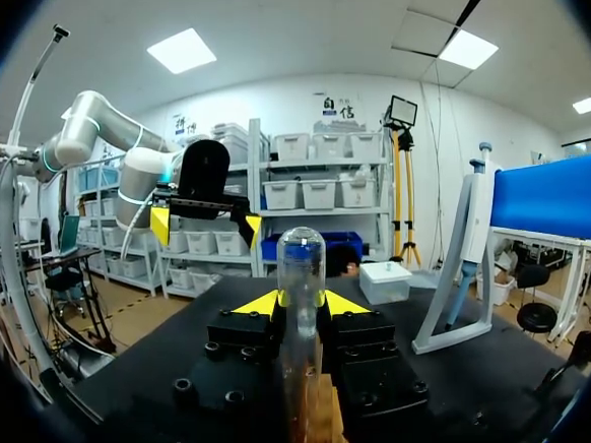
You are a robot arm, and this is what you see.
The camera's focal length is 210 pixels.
**Which one is closer to the lens, the spot at pixel column 370, row 163 or the spot at pixel column 246, row 156, in this image?**
spot at pixel column 370, row 163

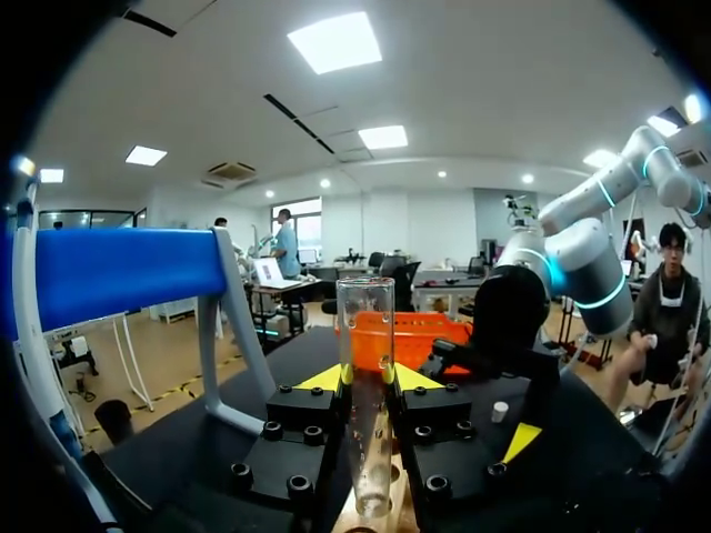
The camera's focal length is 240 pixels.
**Which one is closer to the lens, the spot at pixel column 282, row 218 or the spot at pixel column 234, row 212, in this image?**
spot at pixel column 282, row 218

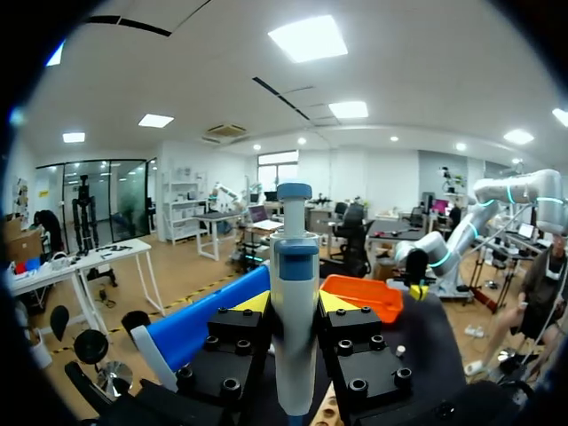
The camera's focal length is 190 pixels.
**Which one is closer to the lens, the pipette at column 295, row 302 or the spot at pixel column 438, row 269, in this image?**
pipette at column 295, row 302

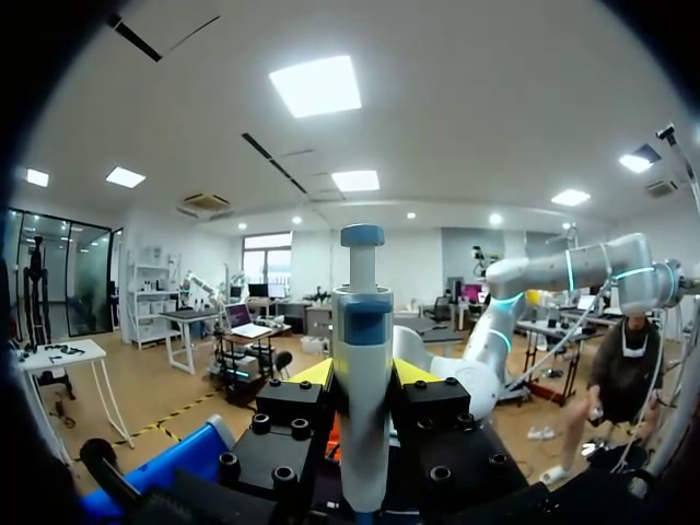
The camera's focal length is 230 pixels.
**Which one is closer to the lens, the spot at pixel column 303, row 176 or the spot at pixel column 317, row 229, in this image?**
spot at pixel column 303, row 176

